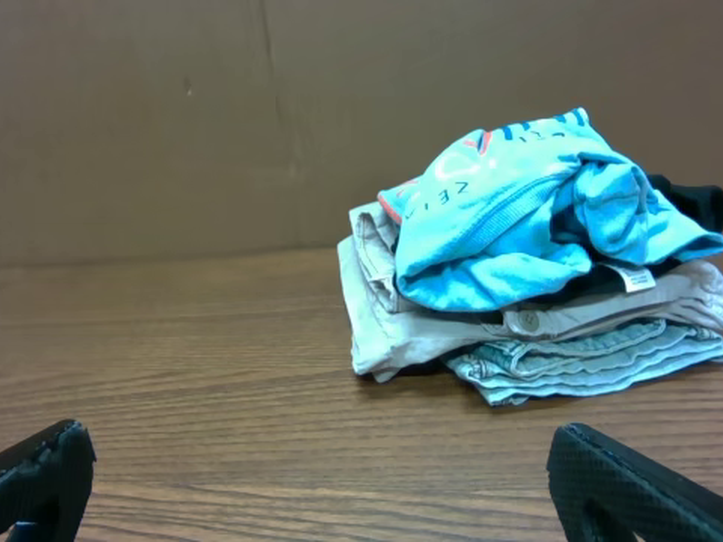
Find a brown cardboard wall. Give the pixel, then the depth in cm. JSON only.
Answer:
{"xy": [143, 122], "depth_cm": 55.9}

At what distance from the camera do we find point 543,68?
53.0 cm

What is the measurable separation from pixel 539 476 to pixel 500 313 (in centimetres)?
10.8

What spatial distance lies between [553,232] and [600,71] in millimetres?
298

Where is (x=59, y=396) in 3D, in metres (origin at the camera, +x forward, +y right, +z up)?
(0.408, -0.266, -0.111)

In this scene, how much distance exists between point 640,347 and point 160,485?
0.35m

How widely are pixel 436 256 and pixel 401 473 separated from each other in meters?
0.14

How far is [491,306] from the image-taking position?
0.33 m

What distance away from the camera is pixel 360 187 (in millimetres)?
602

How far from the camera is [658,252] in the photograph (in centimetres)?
33.6

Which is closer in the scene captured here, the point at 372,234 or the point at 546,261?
the point at 546,261

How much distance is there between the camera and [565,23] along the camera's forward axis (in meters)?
0.51

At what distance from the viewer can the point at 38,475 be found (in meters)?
0.07

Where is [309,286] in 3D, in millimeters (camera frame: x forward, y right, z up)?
(552, -60, -18)

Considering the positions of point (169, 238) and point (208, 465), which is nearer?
point (208, 465)

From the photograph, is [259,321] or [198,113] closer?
[259,321]

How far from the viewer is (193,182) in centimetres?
60.0

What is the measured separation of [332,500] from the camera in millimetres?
299
